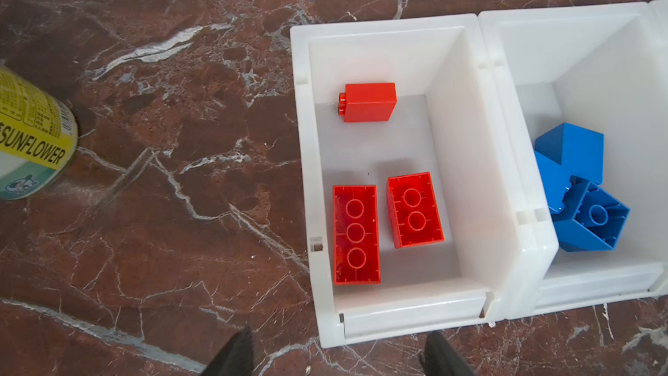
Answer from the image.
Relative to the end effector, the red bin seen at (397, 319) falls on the right.
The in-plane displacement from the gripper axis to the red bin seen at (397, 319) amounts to 3.8 cm right and 6.6 cm down.
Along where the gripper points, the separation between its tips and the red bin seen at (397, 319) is 6.5 cm.
